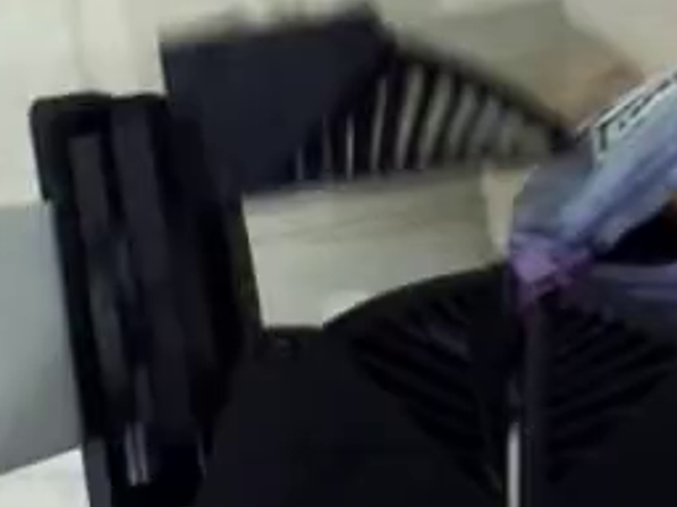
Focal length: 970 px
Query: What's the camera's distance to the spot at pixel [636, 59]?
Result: 0.297 m
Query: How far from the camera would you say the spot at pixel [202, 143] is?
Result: 0.226 m
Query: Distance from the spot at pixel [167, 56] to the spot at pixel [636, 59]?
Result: 0.151 m
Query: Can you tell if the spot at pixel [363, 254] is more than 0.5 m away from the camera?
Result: No
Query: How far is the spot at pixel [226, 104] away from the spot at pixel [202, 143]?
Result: 0.011 m
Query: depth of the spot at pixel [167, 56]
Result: 0.225 m
